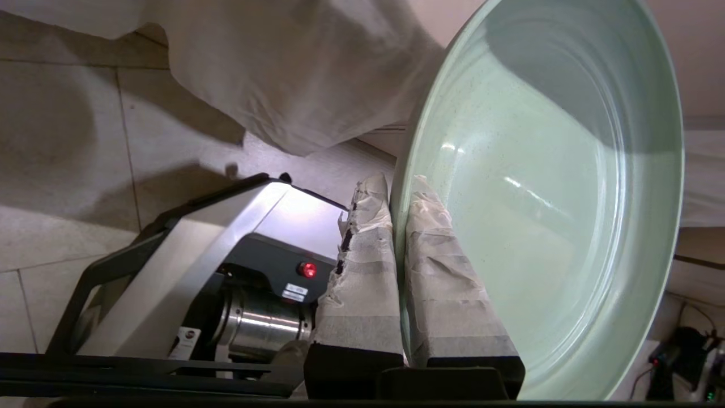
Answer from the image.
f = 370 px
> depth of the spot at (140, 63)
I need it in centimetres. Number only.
64.7
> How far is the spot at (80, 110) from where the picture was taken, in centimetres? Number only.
61.4
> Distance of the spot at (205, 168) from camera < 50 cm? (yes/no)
no
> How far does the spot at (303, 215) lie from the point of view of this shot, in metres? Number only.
0.605
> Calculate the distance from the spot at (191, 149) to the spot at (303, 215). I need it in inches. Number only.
11.7
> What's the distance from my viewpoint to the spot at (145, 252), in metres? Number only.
0.507
